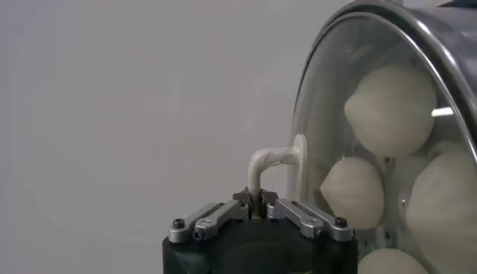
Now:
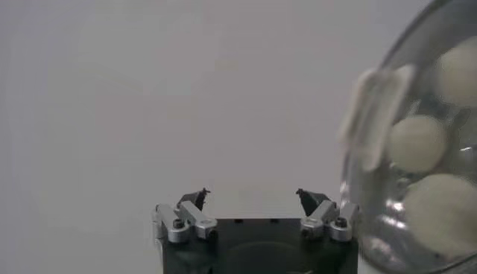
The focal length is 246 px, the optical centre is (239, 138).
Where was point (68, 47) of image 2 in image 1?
out of view
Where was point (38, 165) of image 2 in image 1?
out of view
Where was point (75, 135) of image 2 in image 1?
out of view
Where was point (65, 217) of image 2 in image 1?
out of view
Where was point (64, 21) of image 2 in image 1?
out of view
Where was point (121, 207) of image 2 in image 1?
out of view
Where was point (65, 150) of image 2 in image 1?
out of view
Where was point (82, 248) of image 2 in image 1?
out of view
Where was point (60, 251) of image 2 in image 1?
out of view
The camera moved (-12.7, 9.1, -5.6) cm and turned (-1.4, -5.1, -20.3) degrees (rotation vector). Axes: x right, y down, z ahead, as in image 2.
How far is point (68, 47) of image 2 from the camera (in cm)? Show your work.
In image 1: out of view, so can't triangulate
Depth by eye ≈ 52.8 cm
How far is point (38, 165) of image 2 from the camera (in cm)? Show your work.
In image 1: out of view, so can't triangulate
Depth by eye ≈ 52.8 cm
